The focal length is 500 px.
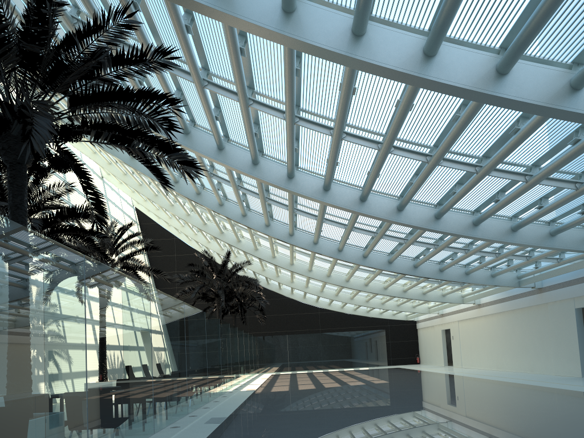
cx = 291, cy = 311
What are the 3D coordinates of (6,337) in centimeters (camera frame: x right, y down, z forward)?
(-253, 23, 440)

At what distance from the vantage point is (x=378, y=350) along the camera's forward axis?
117 ft

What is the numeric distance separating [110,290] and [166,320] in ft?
10.2

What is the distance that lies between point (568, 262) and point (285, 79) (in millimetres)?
11265

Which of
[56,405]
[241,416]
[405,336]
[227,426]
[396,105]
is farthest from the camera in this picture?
[405,336]

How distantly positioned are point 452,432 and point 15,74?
26.5 feet

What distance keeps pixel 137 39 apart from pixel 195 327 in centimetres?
666

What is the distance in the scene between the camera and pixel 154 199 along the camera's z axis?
24902mm

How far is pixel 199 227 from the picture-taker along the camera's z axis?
81.3ft

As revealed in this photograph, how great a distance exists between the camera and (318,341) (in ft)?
117

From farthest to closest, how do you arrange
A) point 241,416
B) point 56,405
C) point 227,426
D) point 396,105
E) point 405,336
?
point 405,336, point 241,416, point 227,426, point 396,105, point 56,405

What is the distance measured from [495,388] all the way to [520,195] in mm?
6635

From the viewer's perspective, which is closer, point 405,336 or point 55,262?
point 55,262

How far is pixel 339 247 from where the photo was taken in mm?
18130

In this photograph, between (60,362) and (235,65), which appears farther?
(235,65)

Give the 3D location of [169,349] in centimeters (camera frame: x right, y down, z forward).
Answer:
(-251, 77, 1016)

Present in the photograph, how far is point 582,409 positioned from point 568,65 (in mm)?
6048

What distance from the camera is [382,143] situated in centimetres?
923

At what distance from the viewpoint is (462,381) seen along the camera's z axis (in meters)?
18.0

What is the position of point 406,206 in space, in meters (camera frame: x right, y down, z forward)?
(2.78, -2.56, 12.09)

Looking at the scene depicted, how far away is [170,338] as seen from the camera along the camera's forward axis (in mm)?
10346

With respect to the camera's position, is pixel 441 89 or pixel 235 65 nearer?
pixel 441 89

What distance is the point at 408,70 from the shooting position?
20.9ft
